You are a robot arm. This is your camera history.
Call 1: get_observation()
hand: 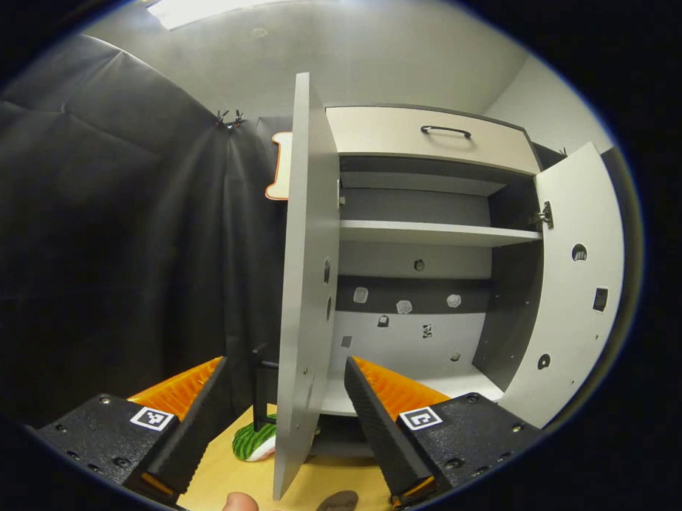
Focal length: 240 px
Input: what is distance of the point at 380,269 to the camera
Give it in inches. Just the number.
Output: 27
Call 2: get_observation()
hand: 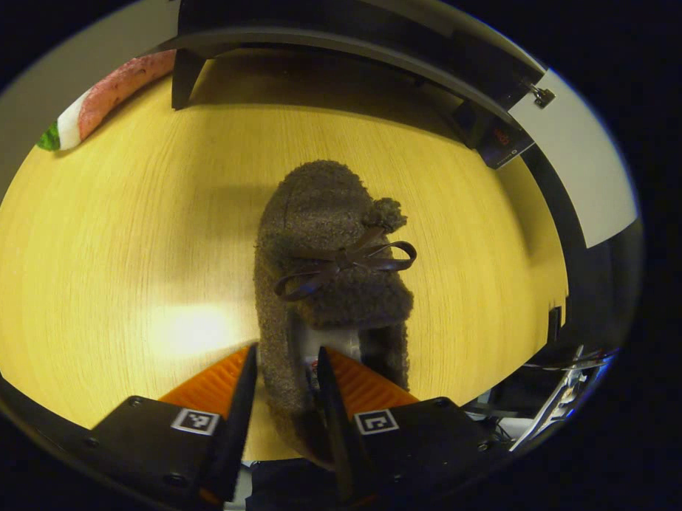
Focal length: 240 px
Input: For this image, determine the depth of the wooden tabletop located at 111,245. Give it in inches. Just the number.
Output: 5
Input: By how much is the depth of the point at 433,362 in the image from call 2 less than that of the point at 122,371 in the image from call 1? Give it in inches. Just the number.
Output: 4
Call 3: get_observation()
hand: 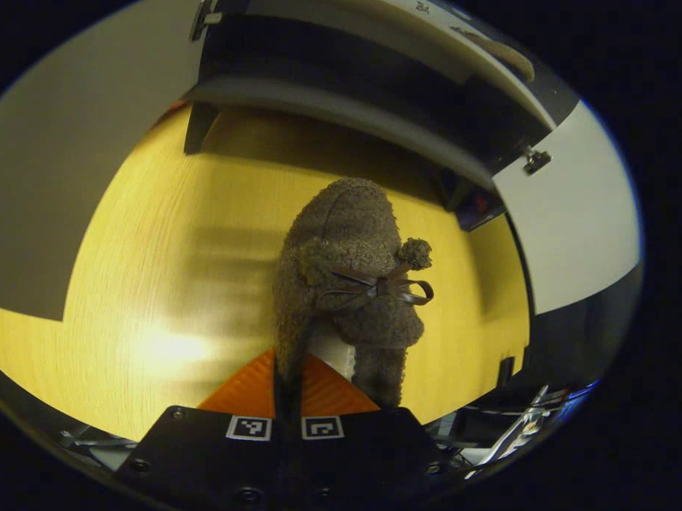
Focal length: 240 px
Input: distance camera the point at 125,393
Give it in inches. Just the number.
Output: 4
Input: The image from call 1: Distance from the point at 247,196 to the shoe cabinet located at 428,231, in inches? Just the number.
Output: 25
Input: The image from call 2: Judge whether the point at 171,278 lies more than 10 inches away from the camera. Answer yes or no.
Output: no
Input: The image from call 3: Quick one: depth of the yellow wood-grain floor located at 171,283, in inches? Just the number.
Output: 6
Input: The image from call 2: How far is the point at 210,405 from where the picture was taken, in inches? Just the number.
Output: 3
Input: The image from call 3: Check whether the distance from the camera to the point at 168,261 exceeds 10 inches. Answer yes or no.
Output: no
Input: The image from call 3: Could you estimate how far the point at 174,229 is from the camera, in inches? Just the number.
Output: 6
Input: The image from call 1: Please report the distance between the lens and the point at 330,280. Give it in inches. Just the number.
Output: 13
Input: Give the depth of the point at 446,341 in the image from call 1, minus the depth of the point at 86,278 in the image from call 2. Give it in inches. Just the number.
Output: 22
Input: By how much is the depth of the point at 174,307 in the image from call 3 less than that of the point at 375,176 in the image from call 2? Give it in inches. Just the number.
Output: 3
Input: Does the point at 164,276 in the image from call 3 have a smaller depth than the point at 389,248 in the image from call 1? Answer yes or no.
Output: yes
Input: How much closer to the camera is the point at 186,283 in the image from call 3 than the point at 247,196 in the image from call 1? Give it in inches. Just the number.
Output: 24
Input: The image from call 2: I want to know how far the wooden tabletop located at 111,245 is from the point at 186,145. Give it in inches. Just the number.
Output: 5
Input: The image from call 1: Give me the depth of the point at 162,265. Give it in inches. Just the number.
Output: 18
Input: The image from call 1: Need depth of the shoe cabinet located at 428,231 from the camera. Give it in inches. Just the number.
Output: 16
